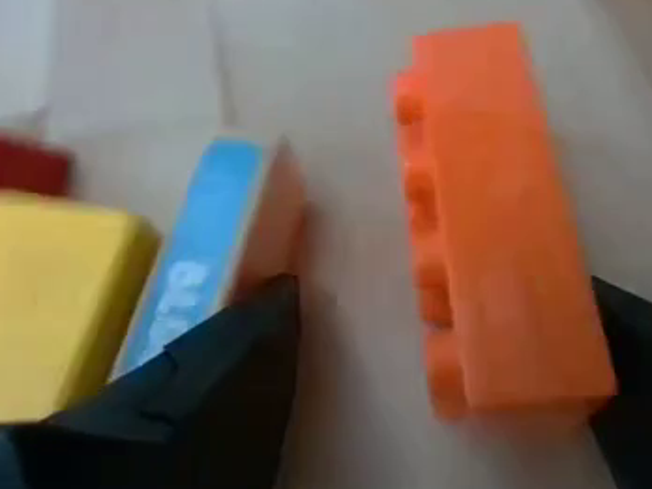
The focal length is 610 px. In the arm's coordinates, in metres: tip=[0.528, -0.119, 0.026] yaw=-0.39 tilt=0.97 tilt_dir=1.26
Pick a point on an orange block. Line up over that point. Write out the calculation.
Orange block: at (497, 222)
Where the gripper would land: (428, 303)
Offset right in the picture ≈ 0.012 m
Offset up in the picture ≈ 0.002 m
Picture right, in the arm's axes = (cos(yaw), sin(yaw)) = (cos(-0.39), sin(-0.39)) = (0.925, -0.380)
Picture up, in the arm's axes = (-sin(yaw), cos(yaw)) = (0.380, 0.925)
Move = offset right × picture right + offset up × picture up = 0.012 × (0.925, -0.380) + 0.002 × (0.380, 0.925) = (0.012, -0.003) m
New position = tip + move = (0.528, -0.119) + (0.012, -0.003) = (0.540, -0.122) m
Length of the move = √(0.012² + (-0.003)²) = 0.012 m
Lined up to begin with (within 0.02 m)? 0.012 < 0.02, so yes
